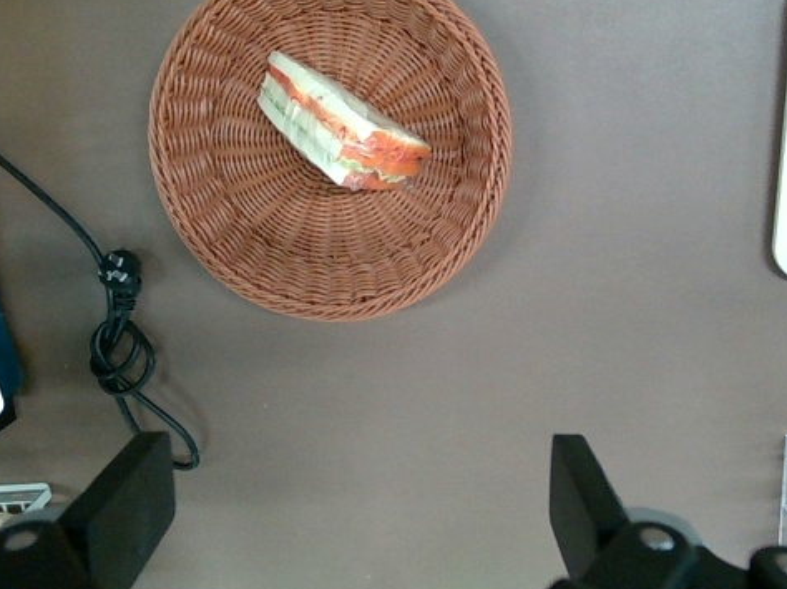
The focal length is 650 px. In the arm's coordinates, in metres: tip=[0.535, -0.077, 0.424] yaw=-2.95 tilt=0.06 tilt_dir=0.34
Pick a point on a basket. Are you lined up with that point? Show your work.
Basket: pixel (210, 194)
Going straight down, the gripper lands at: (424, 216)
Gap right in the image ~ -0.186 m
Gap up in the image ~ 0.021 m
Image right, in the arm's axes = (cos(yaw), sin(yaw)) = (cos(-2.95), sin(-2.95)) = (-0.982, -0.190)
Image up, in the arm's axes = (-sin(yaw), cos(yaw)) = (0.190, -0.982)
Move = gap right * image right + gap up * image up = -0.186 * (-0.982, -0.190) + 0.021 * (0.190, -0.982) = (0.187, 0.015) m
New position = tip + move = (0.535, -0.077) + (0.187, 0.015) = (0.722, -0.062) m
Distance to move = sqrt(0.187**2 + 0.015**2) = 0.188 m
Lined up (within 0.02 m)? 0.188 >= 0.02, so no
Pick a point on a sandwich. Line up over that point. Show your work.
Sandwich: pixel (341, 125)
Going straight down, the gripper lands at: (424, 216)
Gap right in the image ~ -0.054 m
Gap up in the image ~ 0.080 m
Image right, in the arm's axes = (cos(yaw), sin(yaw)) = (cos(-2.95), sin(-2.95)) = (-0.982, -0.190)
Image up, in the arm's axes = (-sin(yaw), cos(yaw)) = (0.190, -0.982)
Move = gap right * image right + gap up * image up = -0.054 * (-0.982, -0.190) + 0.080 * (0.190, -0.982) = (0.068, -0.068) m
New position = tip + move = (0.535, -0.077) + (0.068, -0.068) = (0.603, -0.145) m
Distance to move = sqrt(0.068**2 + (-0.068)**2) = 0.096 m
Already lined up (within 0.02 m)? 0.096 >= 0.02, so no
